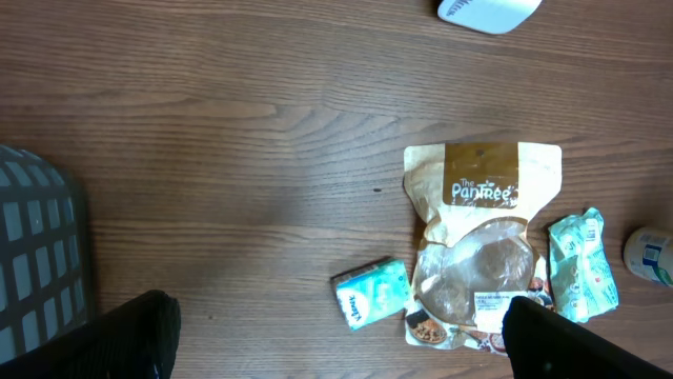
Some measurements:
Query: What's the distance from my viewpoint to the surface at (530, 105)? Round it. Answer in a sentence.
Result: It's roughly 40 centimetres from the lens.
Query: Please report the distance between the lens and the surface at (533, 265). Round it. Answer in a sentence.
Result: The surface at (533, 265) sits about 34 centimetres away.
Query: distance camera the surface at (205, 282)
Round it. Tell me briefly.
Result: Close to 35 centimetres.
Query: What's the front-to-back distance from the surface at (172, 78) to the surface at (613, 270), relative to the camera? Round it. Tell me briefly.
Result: Roughly 10 centimetres.
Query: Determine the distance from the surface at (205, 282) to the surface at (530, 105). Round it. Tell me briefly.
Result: Just about 41 centimetres.
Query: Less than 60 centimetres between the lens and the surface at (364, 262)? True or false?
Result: true
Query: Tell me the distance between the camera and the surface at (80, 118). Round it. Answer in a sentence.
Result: It's about 32 centimetres away.
